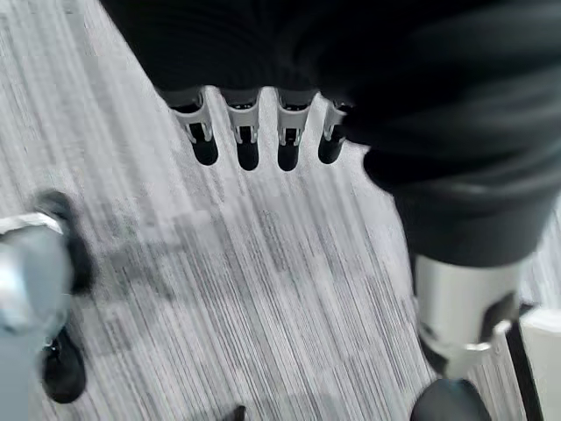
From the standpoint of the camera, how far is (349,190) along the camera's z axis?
660 mm

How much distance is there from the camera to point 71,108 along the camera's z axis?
50.6 cm

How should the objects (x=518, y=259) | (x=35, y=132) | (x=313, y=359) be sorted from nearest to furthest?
(x=518, y=259)
(x=35, y=132)
(x=313, y=359)

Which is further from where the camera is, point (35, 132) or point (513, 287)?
point (35, 132)

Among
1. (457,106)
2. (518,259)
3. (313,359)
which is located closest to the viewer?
(457,106)

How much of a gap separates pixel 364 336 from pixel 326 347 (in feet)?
0.33

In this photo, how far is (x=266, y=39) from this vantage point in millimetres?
63

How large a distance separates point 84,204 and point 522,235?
62.5cm

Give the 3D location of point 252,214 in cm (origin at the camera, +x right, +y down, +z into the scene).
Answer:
(-7.4, -2.6, 60.0)

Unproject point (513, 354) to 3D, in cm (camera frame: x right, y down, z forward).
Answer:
(66.7, 37.8, 80.6)

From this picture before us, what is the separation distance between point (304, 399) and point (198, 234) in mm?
447

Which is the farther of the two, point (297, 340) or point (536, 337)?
point (536, 337)

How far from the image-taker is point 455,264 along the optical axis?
7.0cm

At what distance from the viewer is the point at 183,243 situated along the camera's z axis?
0.56 m

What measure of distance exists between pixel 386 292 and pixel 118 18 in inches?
28.21

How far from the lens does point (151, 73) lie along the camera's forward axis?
96mm

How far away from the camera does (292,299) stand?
62.4cm

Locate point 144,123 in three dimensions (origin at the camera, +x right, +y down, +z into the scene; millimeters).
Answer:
(-278, -202, 539)

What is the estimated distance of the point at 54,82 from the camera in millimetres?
498

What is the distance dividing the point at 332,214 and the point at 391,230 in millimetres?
164

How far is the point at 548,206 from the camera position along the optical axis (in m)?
0.07

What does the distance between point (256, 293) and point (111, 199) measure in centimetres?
34.2
